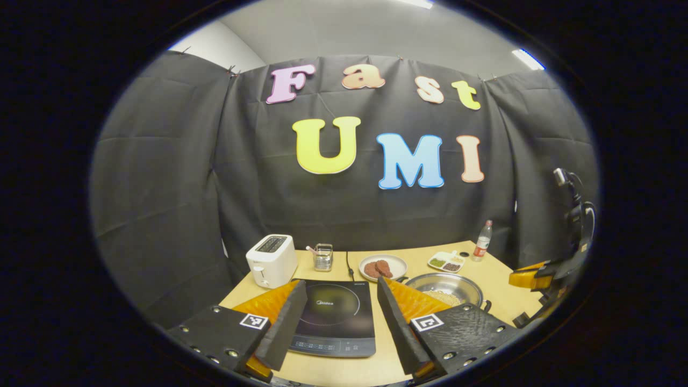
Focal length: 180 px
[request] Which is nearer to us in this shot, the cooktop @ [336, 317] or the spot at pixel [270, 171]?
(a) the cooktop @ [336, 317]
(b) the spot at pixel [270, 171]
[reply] (a)
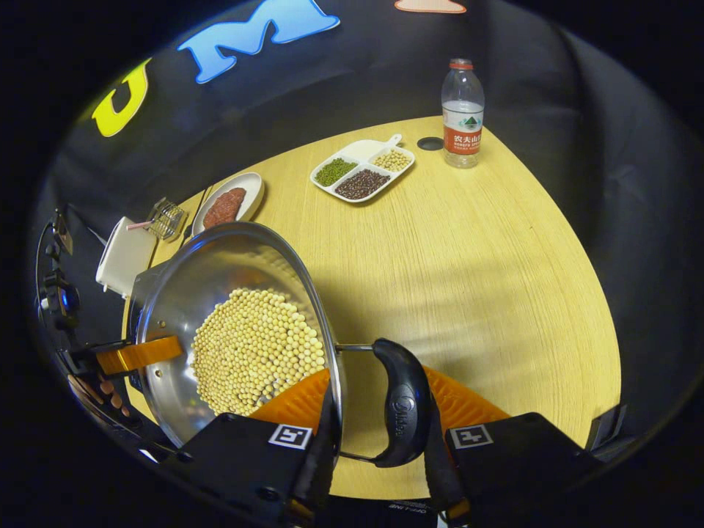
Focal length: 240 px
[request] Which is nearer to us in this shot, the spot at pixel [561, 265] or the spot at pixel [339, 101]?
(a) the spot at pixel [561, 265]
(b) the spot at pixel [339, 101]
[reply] (a)
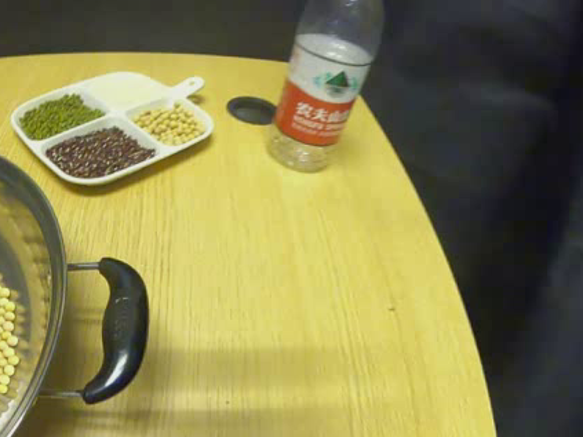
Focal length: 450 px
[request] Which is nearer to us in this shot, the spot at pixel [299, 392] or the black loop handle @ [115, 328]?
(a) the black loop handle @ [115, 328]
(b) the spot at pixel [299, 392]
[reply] (a)
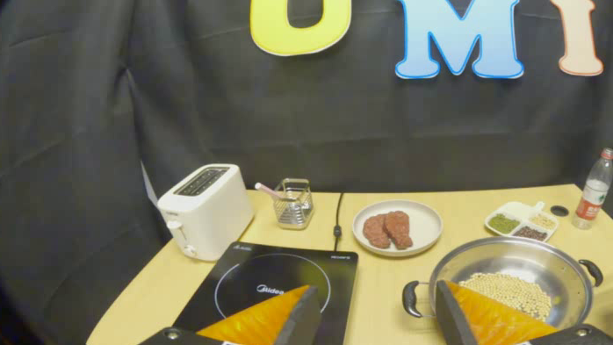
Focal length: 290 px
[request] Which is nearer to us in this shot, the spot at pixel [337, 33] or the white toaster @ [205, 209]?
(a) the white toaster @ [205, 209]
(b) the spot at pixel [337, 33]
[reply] (a)
